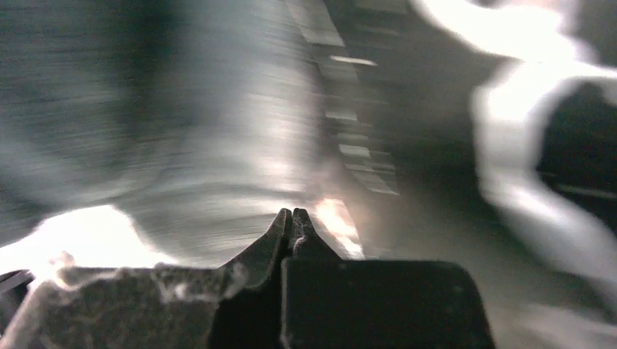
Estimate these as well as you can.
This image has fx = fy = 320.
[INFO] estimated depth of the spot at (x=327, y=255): 8.8 centimeters
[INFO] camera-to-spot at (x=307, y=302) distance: 3.2 centimeters
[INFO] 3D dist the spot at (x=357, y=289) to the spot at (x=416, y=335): 0.7 centimeters
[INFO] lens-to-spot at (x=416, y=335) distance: 3.0 centimeters
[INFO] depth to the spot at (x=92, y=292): 3.2 centimeters
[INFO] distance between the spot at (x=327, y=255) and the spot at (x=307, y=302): 5.8 centimeters
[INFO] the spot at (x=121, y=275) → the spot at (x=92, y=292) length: 0.3 centimeters
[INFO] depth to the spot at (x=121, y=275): 3.3 centimeters
